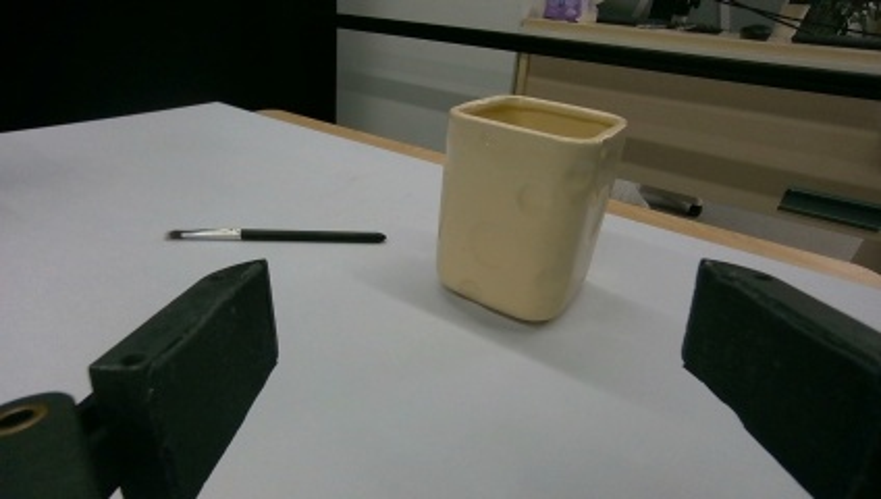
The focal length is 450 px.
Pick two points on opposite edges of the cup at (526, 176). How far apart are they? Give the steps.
True size ~ 13.1 cm
Edge pixels: (500, 310), (542, 100)
Size in the image = sqrt((542 - 500)**2 + (310 - 100)**2) = 214 px
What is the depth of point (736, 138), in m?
1.195
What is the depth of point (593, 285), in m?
0.300
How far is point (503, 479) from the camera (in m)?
0.173
